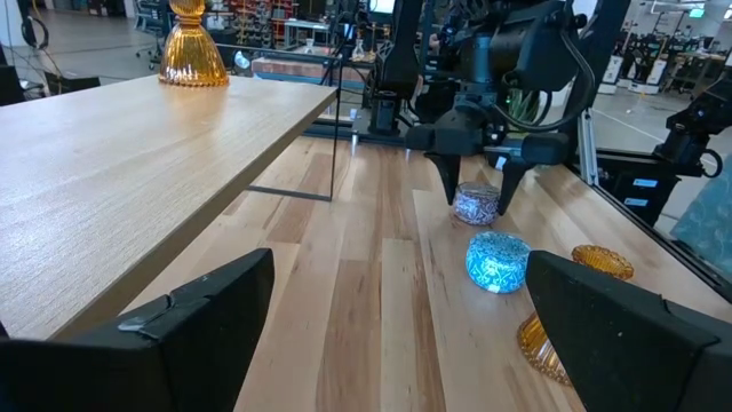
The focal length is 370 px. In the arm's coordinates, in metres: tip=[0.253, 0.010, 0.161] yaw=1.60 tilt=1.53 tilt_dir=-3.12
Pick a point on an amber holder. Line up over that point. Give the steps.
Amber holder: pixel (593, 256)
Spot straight below the gripper: below the image
Gap right in the image ≈ 0.153 m
Gap up in the image ≈ 0.134 m
Image right, in the arm's axes = (cos(yaw), sin(yaw)) = (cos(1.60), sin(1.60)) = (-0.029, 1.000)
Image up, in the arm's axes = (-sin(yaw), cos(yaw)) = (-1.000, -0.029)
Move = gap right × image right + gap up × image up = 0.153 × (-0.029, 1.000) + 0.134 × (-1.000, -0.029) = (-0.138, 0.149) m
New position = tip + move = (0.253, 0.010) + (-0.138, 0.149) = (0.115, 0.159) m
Distance to move = √((-0.138)² + 0.149²) = 0.203 m
Lined up already (within 0.02 m)? 0.203 ≥ 0.02, so no
